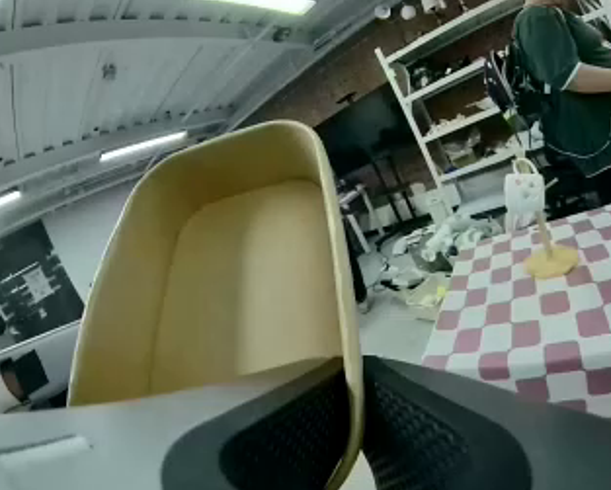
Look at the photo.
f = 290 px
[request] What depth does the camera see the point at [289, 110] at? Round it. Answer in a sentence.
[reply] It's roughly 13 ft from the lens.
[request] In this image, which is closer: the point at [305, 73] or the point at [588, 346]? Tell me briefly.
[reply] The point at [588, 346], by the look of it.
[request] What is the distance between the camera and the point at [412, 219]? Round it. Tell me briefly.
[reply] 11 ft or so.
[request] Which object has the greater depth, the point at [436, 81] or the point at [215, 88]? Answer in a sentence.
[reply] It would be the point at [215, 88].
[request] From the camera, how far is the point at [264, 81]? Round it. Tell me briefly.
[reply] 13 ft, roughly.
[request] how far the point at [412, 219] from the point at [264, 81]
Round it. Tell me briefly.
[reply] ~10 ft
